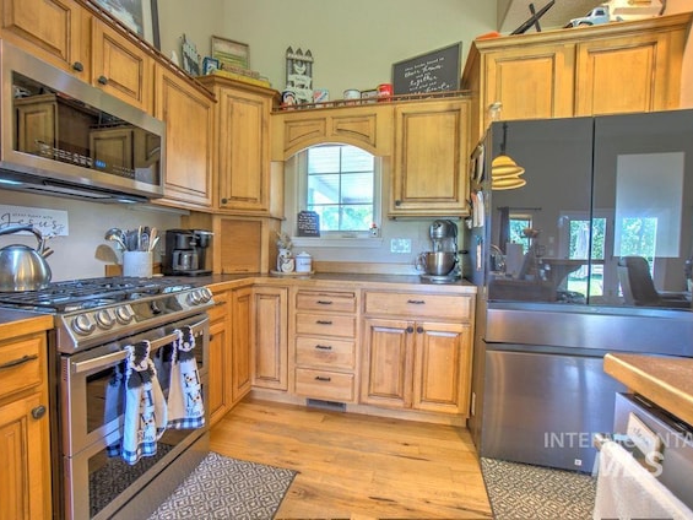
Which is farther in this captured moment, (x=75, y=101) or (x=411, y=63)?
(x=411, y=63)

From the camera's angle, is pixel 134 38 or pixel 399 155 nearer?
pixel 134 38

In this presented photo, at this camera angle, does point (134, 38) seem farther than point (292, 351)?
No

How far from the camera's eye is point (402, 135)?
2553mm

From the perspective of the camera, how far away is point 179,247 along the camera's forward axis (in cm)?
227

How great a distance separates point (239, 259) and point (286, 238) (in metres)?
0.46

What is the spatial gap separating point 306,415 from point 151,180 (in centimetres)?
174

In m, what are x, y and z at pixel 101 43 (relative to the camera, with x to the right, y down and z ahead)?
(-1.17, -1.03, 1.59)

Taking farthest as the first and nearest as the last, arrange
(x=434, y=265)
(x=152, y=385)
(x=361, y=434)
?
(x=434, y=265), (x=361, y=434), (x=152, y=385)

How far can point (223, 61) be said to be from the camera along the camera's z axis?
2.86 m

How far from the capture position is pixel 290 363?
7.87ft

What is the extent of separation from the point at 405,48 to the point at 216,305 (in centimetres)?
250

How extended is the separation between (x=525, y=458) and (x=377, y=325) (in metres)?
1.04

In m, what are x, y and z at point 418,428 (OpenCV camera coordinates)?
(0.45, 1.07, 2.23)

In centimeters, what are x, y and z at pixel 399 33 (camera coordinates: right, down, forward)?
(42, -185, 285)

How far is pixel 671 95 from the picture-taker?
200 centimetres

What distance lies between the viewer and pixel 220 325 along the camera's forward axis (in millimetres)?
2019

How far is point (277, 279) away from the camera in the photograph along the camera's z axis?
2.40 metres

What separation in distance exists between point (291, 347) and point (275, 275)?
1.86 feet

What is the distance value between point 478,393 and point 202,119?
247 centimetres

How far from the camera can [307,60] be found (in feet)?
9.70

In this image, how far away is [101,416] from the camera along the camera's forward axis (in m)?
1.18

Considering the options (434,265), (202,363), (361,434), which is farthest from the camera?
(434,265)
